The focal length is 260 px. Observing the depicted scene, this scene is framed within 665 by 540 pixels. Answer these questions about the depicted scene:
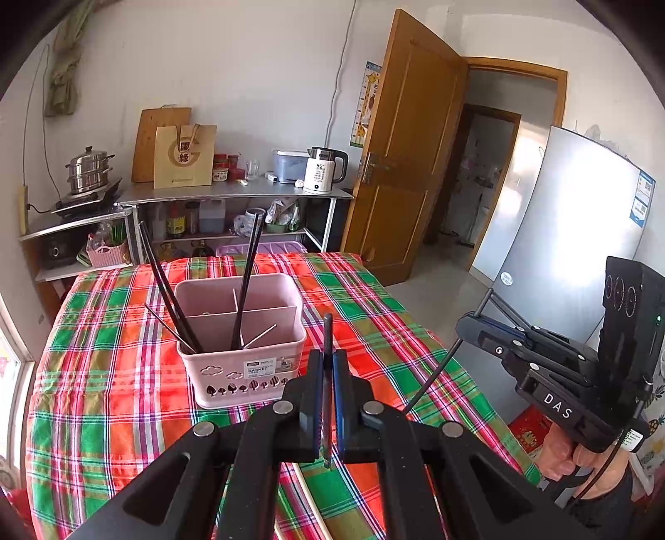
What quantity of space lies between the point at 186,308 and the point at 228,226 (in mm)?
1308

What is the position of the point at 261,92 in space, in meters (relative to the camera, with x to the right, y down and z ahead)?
(-0.403, -1.171, 1.126)

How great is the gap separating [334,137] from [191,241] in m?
1.156

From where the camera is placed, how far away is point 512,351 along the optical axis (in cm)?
13.2

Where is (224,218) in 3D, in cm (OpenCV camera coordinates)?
(-61.8, -42.5, 137.3)

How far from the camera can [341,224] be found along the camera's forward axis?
1472mm

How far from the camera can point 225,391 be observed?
11.27 inches

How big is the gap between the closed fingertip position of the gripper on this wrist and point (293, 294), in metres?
0.194

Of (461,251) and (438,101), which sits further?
(461,251)

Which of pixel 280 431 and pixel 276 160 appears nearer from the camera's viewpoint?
pixel 280 431

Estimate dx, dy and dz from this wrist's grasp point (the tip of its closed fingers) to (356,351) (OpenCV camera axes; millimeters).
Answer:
(46, 68, 296)

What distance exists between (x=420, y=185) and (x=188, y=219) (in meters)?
1.506

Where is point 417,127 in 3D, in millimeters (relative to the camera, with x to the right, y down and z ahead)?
(535, -998, 1259)

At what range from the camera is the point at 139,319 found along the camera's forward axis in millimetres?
371

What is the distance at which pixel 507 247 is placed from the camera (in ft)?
7.287

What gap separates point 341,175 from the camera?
1.226 metres

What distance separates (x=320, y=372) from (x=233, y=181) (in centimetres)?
140.7

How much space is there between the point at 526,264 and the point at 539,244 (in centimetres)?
10.1

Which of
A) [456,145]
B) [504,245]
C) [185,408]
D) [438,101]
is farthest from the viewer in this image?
[456,145]

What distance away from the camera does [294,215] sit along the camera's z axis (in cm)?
155.4

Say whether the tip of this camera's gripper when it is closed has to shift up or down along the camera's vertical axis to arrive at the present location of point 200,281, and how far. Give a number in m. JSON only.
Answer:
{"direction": "up", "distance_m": 0.046}

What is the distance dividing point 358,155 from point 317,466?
6.087 feet

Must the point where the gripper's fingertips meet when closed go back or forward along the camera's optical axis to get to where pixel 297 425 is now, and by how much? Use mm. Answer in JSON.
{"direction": "back", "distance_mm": 56}

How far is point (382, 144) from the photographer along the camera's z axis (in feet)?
4.000

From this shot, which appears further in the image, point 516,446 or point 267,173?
point 267,173

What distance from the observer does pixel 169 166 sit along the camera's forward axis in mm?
946

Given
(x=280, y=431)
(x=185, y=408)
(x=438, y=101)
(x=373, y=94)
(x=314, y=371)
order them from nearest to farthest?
(x=280, y=431)
(x=314, y=371)
(x=185, y=408)
(x=438, y=101)
(x=373, y=94)
